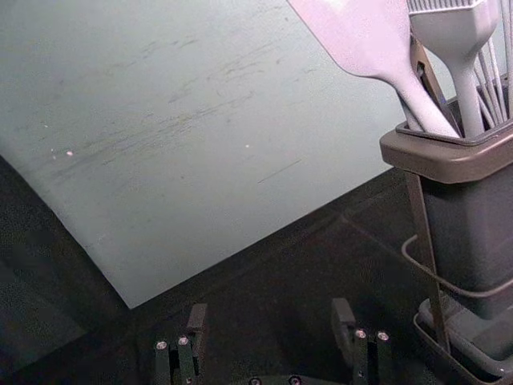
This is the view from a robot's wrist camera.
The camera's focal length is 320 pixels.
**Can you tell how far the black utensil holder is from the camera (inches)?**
Roughly 6 in

